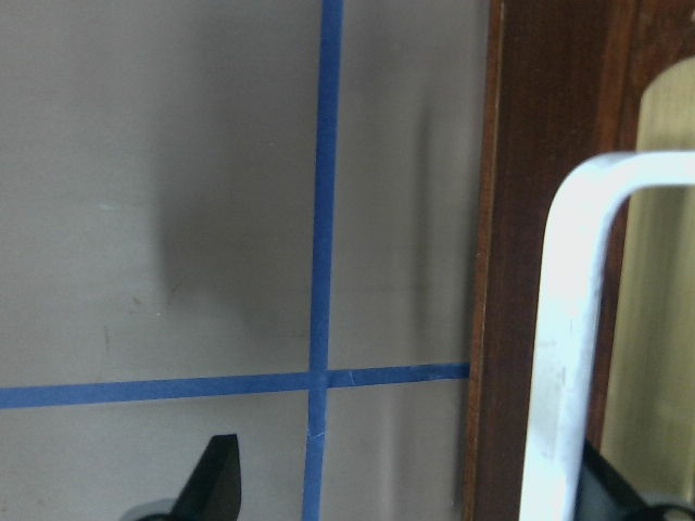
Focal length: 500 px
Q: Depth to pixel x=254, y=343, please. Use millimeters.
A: 253 mm
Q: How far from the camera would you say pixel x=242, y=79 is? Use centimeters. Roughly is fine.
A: 23 cm
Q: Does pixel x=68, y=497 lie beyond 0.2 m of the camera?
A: Yes
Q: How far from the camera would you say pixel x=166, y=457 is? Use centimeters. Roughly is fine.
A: 25 cm
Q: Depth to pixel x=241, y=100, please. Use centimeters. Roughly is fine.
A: 23 cm
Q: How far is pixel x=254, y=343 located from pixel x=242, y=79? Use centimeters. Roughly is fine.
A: 13 cm
